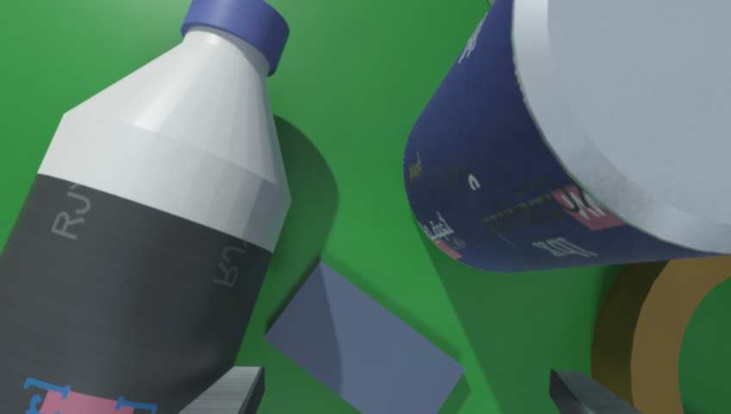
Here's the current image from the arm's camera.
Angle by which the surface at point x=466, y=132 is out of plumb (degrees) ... 0
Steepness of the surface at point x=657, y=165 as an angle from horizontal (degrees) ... 0
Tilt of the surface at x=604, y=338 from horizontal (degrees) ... 90
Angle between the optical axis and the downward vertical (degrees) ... 11
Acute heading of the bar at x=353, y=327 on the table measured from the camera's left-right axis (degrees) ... 36
